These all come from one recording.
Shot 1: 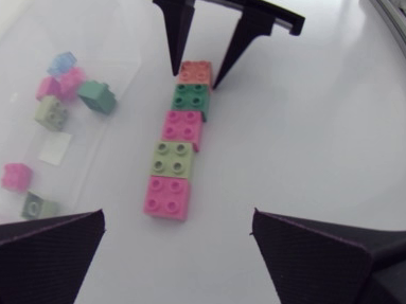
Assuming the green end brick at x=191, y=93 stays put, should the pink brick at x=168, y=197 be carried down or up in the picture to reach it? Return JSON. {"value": "up"}
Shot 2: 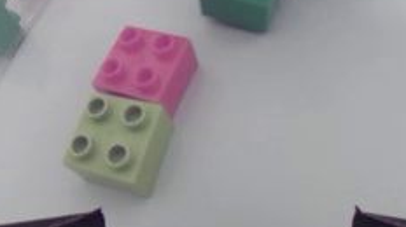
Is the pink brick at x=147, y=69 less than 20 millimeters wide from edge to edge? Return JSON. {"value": false}
